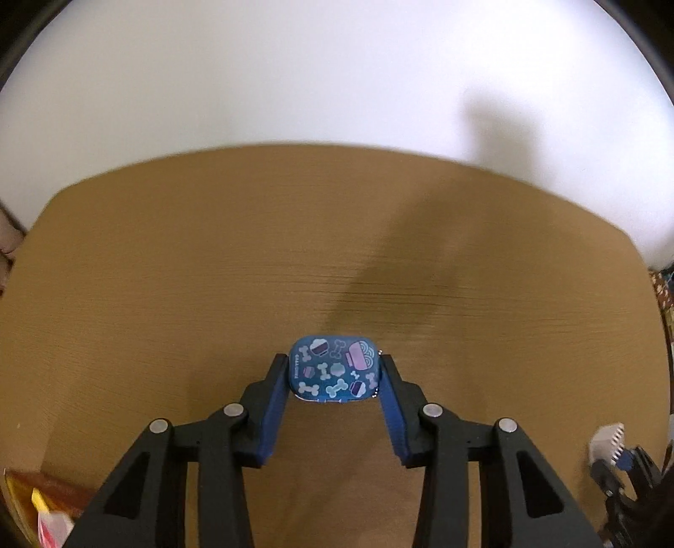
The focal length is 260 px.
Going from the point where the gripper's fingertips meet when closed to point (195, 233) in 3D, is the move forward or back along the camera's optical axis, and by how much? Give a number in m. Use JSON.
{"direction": "forward", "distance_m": 0.057}

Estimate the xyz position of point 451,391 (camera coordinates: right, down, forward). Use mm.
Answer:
(76, 67, 148)

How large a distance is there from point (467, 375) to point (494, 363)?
26 mm

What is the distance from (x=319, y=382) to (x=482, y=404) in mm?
122

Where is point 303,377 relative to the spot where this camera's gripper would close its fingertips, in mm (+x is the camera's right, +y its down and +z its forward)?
(-13, 2, -27)

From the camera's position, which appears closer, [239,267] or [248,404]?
[248,404]

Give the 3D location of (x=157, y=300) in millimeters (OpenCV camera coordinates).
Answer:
(-138, 9, 165)

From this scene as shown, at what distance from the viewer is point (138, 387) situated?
0.452 ft

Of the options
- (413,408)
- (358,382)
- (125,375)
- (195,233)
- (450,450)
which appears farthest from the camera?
(195,233)

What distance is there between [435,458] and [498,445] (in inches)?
0.91

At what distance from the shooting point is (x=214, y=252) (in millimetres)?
181

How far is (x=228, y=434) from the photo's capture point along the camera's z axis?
6.3 cm

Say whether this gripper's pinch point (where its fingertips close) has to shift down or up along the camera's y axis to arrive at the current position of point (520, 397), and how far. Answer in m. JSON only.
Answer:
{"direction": "down", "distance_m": 0.046}

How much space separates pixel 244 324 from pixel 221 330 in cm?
1.7

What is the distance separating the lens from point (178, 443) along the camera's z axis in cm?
6.1

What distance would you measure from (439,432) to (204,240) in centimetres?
19.9

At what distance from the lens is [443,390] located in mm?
148

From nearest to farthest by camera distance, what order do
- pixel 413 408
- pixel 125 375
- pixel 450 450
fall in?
pixel 450 450 < pixel 413 408 < pixel 125 375

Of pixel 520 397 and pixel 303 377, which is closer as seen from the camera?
pixel 303 377

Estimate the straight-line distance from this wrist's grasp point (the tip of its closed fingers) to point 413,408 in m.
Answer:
0.058

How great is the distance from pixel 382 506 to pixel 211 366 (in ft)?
0.455

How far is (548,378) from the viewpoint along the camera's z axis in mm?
146

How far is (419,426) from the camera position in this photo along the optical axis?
0.235 ft

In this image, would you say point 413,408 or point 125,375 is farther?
point 125,375

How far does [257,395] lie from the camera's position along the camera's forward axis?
85 millimetres

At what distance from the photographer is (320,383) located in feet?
0.333

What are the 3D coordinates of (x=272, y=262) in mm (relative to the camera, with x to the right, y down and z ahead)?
(-45, -19, 181)
